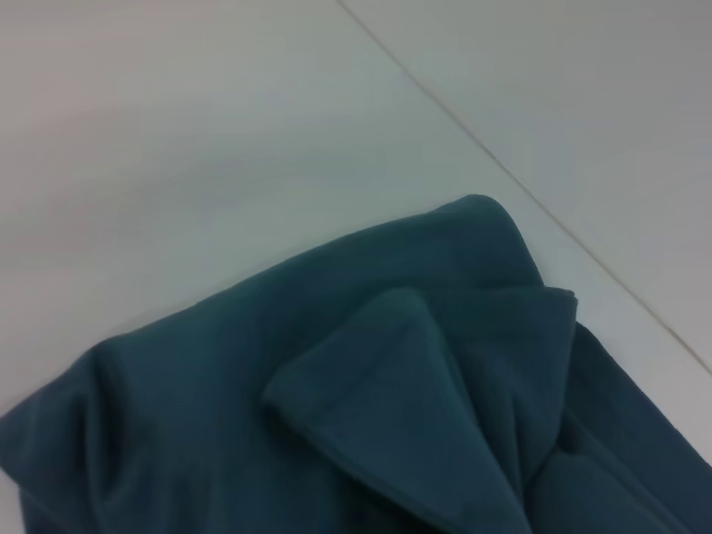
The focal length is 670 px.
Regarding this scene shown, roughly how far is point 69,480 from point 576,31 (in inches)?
17.71

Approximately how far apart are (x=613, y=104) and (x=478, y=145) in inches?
4.60

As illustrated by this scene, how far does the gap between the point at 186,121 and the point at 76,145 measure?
57mm

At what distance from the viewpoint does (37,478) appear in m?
0.225

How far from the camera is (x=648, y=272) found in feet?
1.189

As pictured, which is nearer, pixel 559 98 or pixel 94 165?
pixel 94 165

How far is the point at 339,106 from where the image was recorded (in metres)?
0.400

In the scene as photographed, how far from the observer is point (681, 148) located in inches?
17.22

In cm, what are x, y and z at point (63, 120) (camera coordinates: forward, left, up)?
(35.2, 15.5, 7.8)

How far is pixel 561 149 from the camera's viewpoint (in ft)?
1.357

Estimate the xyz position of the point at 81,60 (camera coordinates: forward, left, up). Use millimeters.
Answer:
(383, 158, 118)

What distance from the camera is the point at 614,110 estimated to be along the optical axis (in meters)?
0.450

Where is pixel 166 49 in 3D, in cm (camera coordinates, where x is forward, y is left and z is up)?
(40.2, 11.6, 13.1)

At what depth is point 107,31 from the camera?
0.403 m

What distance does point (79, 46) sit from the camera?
0.390m

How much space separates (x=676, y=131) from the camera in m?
0.448

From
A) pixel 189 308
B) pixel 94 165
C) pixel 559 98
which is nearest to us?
pixel 189 308

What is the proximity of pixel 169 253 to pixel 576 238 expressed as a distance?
21.3cm

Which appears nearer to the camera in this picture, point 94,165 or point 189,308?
point 189,308

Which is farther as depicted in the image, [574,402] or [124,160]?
[124,160]

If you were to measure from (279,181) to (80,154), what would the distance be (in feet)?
0.326

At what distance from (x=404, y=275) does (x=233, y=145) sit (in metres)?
0.125

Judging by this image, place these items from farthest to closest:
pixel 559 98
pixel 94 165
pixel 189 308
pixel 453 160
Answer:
pixel 559 98 → pixel 453 160 → pixel 94 165 → pixel 189 308
